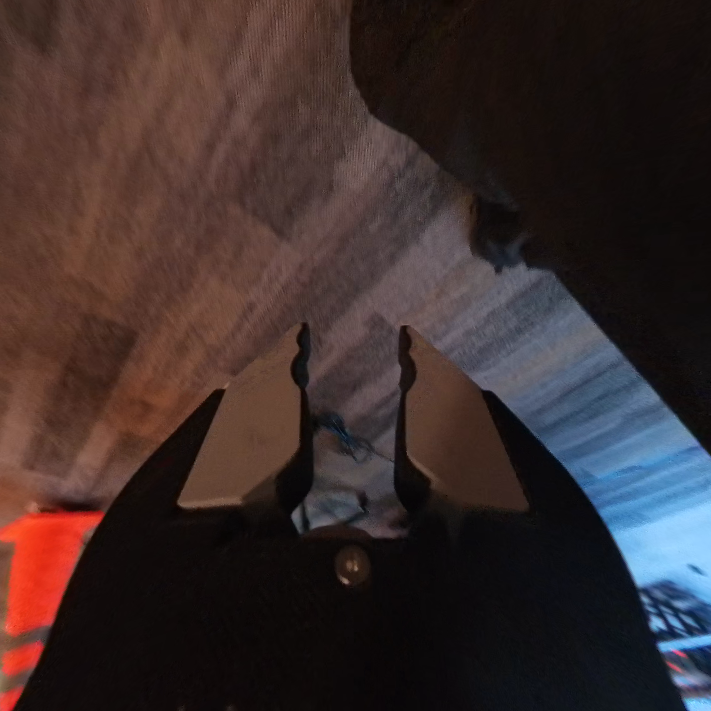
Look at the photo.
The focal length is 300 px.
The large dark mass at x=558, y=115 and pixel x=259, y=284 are 30 inches apart.
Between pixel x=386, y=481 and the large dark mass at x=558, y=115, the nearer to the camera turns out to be the large dark mass at x=558, y=115.
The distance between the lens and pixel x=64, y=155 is 24 inches.
